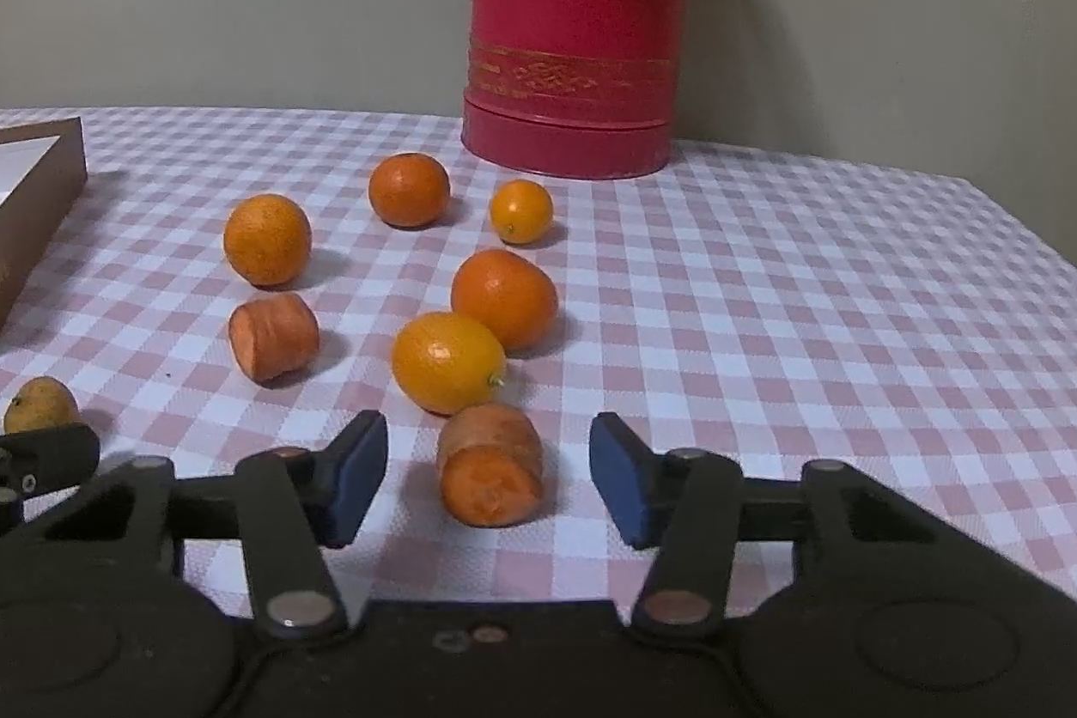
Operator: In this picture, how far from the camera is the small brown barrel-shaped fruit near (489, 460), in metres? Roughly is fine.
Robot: 0.16 m, roughly.
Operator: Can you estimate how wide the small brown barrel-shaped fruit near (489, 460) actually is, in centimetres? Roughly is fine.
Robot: Approximately 3 cm.
